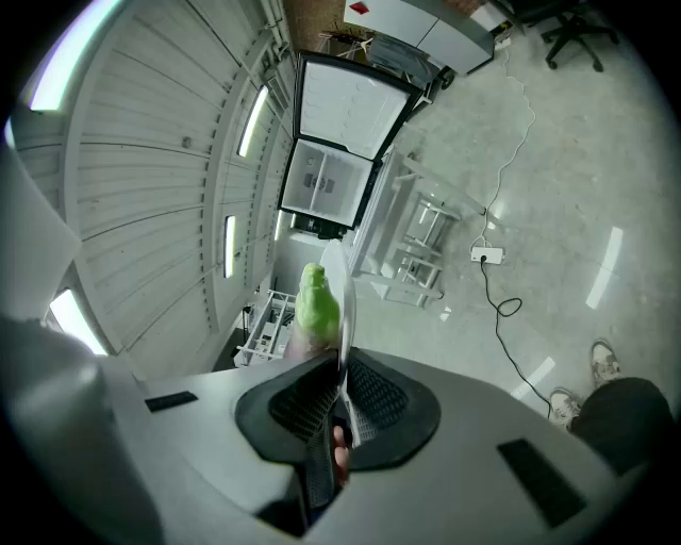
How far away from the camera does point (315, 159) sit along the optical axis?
0.89m

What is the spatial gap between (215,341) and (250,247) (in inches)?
99.29

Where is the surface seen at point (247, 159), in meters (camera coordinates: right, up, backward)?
(-1.985, 2.339, -2.617)

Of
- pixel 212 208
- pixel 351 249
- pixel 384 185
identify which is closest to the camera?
pixel 384 185

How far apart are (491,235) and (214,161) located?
3.25 m

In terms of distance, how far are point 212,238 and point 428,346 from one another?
10.579 ft

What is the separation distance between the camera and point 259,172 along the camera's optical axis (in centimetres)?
334.6

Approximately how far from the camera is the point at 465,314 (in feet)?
2.94

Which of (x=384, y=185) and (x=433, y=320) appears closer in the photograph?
(x=384, y=185)

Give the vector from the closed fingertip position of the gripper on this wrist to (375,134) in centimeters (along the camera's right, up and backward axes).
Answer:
(15.1, 67.8, -48.3)

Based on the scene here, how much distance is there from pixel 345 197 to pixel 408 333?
130.8cm

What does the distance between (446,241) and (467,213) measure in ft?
0.93

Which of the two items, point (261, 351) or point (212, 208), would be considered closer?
point (212, 208)

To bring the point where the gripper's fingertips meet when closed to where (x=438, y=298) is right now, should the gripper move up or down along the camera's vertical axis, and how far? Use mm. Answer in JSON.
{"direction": "down", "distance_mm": 159}

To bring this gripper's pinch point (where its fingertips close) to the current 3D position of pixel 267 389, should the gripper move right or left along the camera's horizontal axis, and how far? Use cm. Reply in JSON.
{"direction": "left", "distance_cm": 2.6}

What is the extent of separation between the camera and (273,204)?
4.33 m

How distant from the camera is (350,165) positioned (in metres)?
0.90

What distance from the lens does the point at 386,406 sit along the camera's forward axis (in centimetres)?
6.6

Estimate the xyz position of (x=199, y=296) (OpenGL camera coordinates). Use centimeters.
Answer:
(-263.7, -44.6, -234.1)

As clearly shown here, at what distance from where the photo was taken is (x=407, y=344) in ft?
4.57

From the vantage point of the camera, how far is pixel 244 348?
2443mm

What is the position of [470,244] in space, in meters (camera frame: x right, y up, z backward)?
(0.908, 0.199, -0.959)

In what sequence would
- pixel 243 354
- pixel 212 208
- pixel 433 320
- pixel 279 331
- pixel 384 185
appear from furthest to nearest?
pixel 279 331 → pixel 243 354 → pixel 212 208 → pixel 433 320 → pixel 384 185

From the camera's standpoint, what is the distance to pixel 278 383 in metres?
0.06

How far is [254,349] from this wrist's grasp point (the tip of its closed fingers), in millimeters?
3483

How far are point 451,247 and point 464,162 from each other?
2.661ft

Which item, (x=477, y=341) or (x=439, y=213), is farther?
(x=439, y=213)
